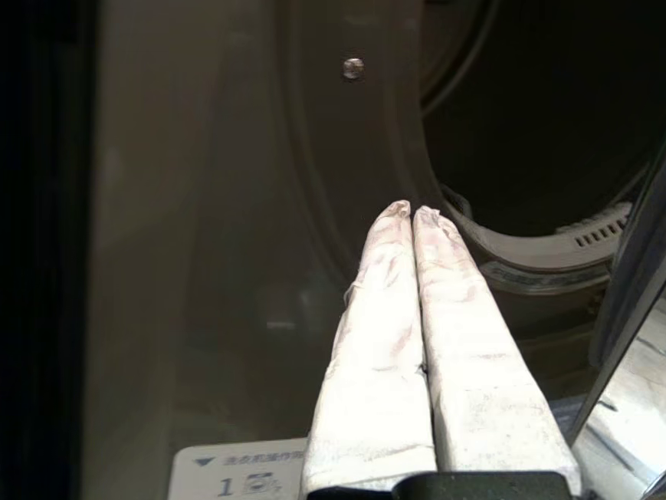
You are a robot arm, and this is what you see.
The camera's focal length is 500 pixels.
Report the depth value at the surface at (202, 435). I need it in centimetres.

31.3

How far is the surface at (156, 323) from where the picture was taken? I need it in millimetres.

264

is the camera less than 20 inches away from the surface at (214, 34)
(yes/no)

yes

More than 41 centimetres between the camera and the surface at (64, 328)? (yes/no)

no

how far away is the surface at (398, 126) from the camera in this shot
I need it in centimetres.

27.3

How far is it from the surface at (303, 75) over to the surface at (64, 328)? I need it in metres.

0.176

